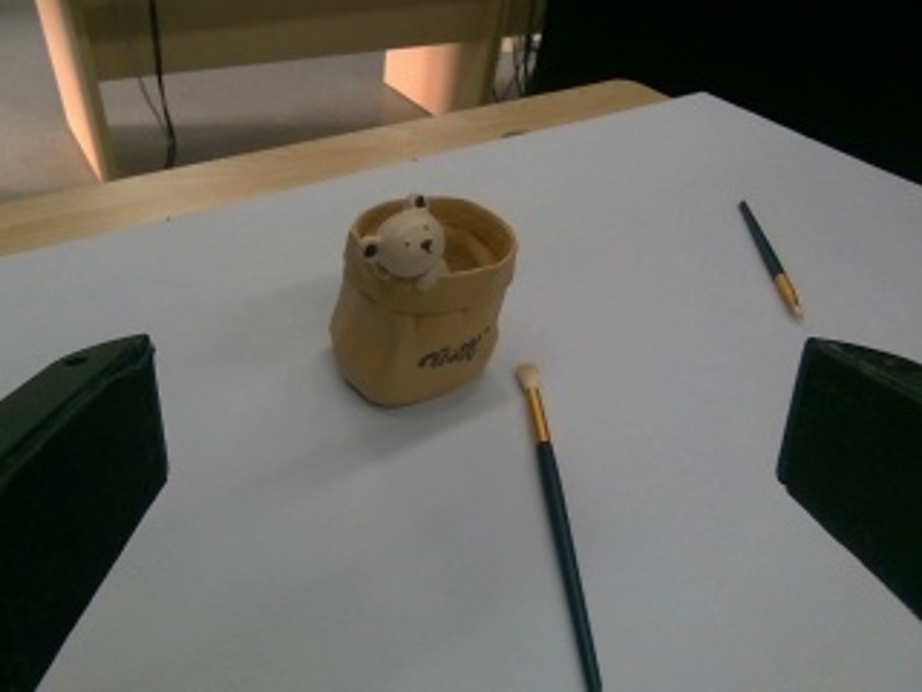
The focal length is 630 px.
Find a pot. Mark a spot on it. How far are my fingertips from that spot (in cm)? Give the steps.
Where the fingertips would meet: at (461, 356), depth ≈ 11.2 cm
Pot: at (422, 301), depth ≈ 26.5 cm
Forward = object depth − fingertip depth = 26.5 − 11.2 = 15.3 cm
Right of the fingertips ≈ -0.3 cm
Down from the fingertips ≈ -2.1 cm
Straight-line distance = √(forward² + right² + down²) = √(15.3² + (-0.3)² + (-2.1)²) = 15.4 cm
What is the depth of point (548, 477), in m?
0.28
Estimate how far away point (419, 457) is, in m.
0.29
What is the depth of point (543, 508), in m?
0.27
